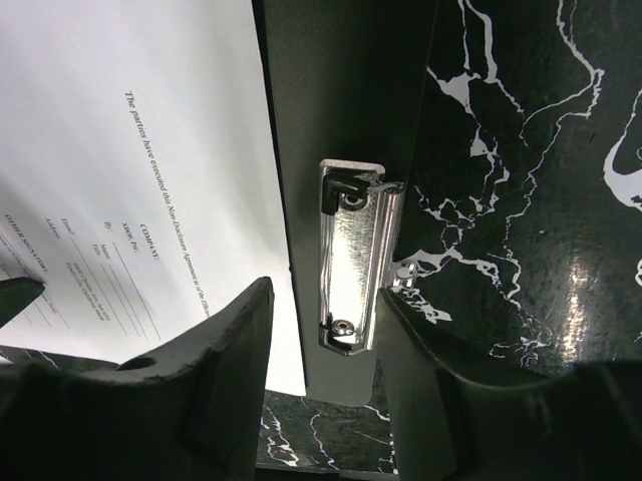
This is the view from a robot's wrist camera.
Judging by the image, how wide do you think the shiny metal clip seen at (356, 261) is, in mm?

29 millimetres.

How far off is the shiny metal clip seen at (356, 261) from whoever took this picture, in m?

0.161 metres.

